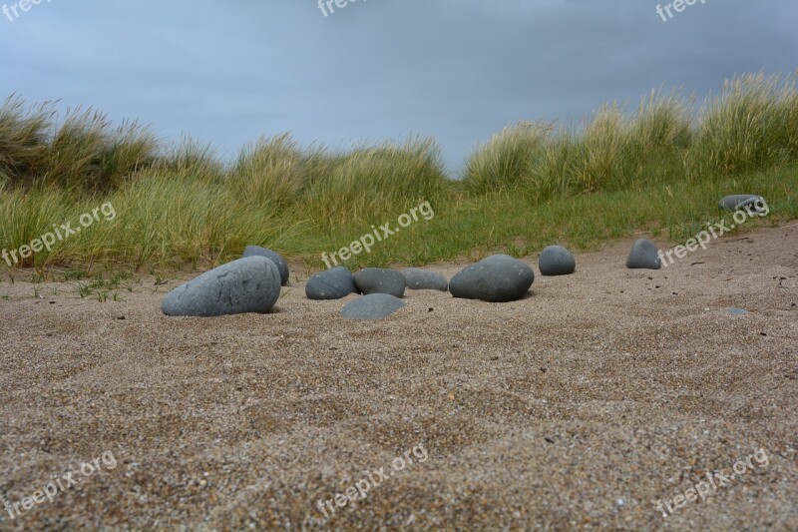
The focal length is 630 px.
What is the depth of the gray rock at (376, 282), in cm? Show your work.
Opposite edges: (353, 279), (405, 284)
Physical size ~ 34.3 cm
Apparent size = sqrt((405 - 353)**2 + (284 - 279)**2) = 52 px
Distance from the camera = focal length * physical size / apparent size = 630 * 34.3 / 52 = 415.6 cm
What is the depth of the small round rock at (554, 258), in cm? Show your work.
Opposite edges: (538, 260), (575, 260)
Physical size ~ 29.4 cm
Apparent size = 575 - 538 = 37 px
Distance from the camera = focal length * physical size / apparent size = 630 * 29.4 / 37 = 500.6 cm
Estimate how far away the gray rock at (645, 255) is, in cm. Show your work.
Opposite edges: (625, 263), (661, 263)
Physical size ~ 28.4 cm
Apparent size = 661 - 625 = 36 px
Distance from the camera = focal length * physical size / apparent size = 630 * 28.4 / 36 = 497.0 cm
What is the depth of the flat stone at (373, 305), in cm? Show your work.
Opposite edges: (341, 310), (405, 302)
Physical size ~ 34.0 cm
Apparent size = sqrt((405 - 341)**2 + (310 - 302)**2) = 64 px
Distance from the camera = focal length * physical size / apparent size = 630 * 34.0 / 64 = 334.7 cm
